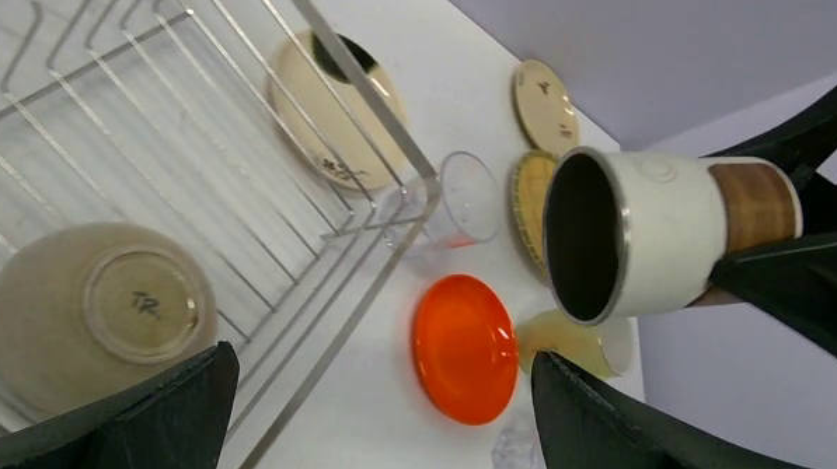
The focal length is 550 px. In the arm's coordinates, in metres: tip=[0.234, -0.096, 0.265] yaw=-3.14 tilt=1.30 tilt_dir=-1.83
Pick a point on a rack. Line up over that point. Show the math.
Rack: pixel (115, 73)
Where the gripper would land: (99, 417)
Offset right in the picture ≈ -0.031 m, ignoring height (the point only appears right of the landing spot because of the viewpoint)
Offset up in the picture ≈ 0.230 m
Picture right, in the arm's axes = (cos(yaw), sin(yaw)) = (cos(-3.14), sin(-3.14)) = (-1.000, -0.002)
Picture up, in the arm's axes = (-sin(yaw), cos(yaw)) = (0.002, -1.000)
Move = offset right × picture right + offset up × picture up = -0.031 × (-1.000, -0.002) + 0.230 × (0.002, -1.000) = (0.031, -0.230) m
Goal = tip + move = (0.234, -0.096) + (0.031, -0.230) = (0.265, -0.326) m
Distance to move = √(0.031² + (-0.230)²) = 0.232 m
Already lined up (within 0.02 m)? 0.232 ≥ 0.02, so no
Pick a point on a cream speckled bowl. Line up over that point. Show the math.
Cream speckled bowl: pixel (96, 305)
Where the gripper would land: (99, 417)
Offset right in the picture ≈ -0.034 m
Offset up in the picture ≈ 0.043 m
Picture right, in the arm's axes = (cos(yaw), sin(yaw)) = (cos(-3.14), sin(-3.14)) = (-1.000, -0.002)
Picture up, in the arm's axes = (-sin(yaw), cos(yaw)) = (0.002, -1.000)
Move = offset right × picture right + offset up × picture up = -0.034 × (-1.000, -0.002) + 0.043 × (0.002, -1.000) = (0.034, -0.043) m
Goal = tip + move = (0.234, -0.096) + (0.034, -0.043) = (0.268, -0.139) m
Distance to move = √(0.034² + (-0.043)²) = 0.055 m
Already lined up (within 0.02 m)? 0.055 ≥ 0.02, so no
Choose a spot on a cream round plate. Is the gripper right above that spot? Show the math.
Cream round plate: pixel (292, 67)
Where the gripper would land: (99, 417)
Offset right in the picture ≈ 0.096 m
Offset up in the picture ≈ 0.302 m
Picture right, in the arm's axes = (cos(yaw), sin(yaw)) = (cos(-3.14), sin(-3.14)) = (-1.000, -0.002)
Picture up, in the arm's axes = (-sin(yaw), cos(yaw)) = (0.002, -1.000)
Move = offset right × picture right + offset up × picture up = 0.096 × (-1.000, -0.002) + 0.302 × (0.002, -1.000) = (-0.095, -0.302) m
Goal = tip + move = (0.234, -0.096) + (-0.095, -0.302) = (0.139, -0.398) m
Distance to move = √((-0.095)² + (-0.302)²) = 0.317 m
Lined up (within 0.02 m)? 0.317 ≥ 0.02, so no
